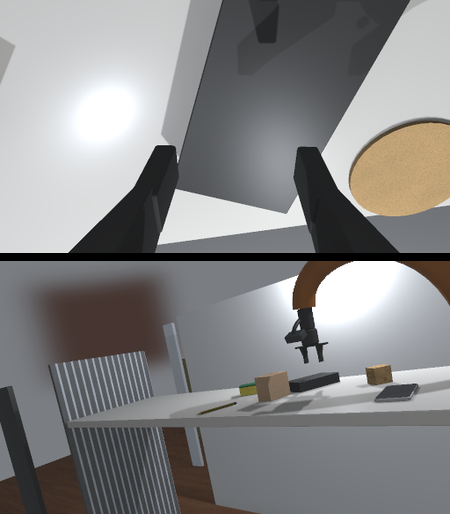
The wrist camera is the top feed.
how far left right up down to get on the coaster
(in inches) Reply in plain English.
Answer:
The move is 5.9 inches right and 2.8 inches down.
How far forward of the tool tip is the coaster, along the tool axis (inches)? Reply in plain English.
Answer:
I'd say 3.3 inches.
